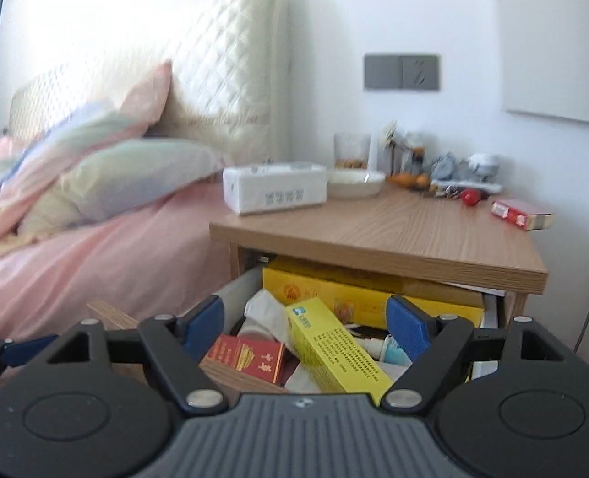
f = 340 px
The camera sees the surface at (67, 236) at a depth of 42 centimetres.
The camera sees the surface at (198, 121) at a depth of 76 centimetres.
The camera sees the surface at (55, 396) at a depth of 5 centimetres.
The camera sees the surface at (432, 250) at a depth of 32 centimetres.
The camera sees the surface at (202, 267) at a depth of 54 centimetres.
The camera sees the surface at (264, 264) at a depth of 48 centimetres.
